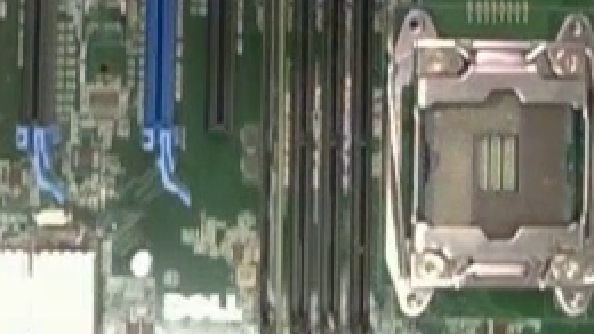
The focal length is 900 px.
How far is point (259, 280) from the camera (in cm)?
30.6
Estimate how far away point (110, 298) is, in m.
0.30
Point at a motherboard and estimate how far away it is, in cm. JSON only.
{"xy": [350, 49], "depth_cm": 31.0}
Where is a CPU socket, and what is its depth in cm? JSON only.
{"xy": [499, 175], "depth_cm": 30.9}
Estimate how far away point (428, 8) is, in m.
0.31
